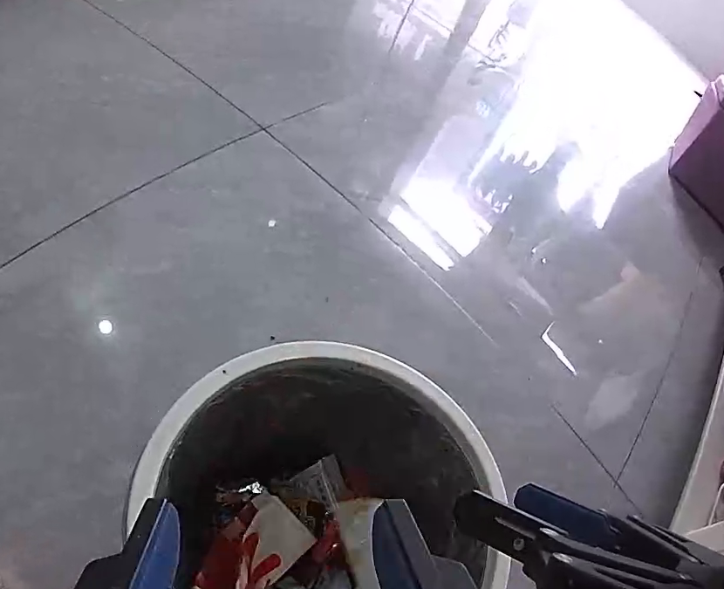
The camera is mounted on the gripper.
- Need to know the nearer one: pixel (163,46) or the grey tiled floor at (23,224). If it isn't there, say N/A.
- When pixel (163,46) and the grey tiled floor at (23,224) are compared by distance to the camera, the closer is the grey tiled floor at (23,224).
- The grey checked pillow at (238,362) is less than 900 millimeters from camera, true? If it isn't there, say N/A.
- N/A
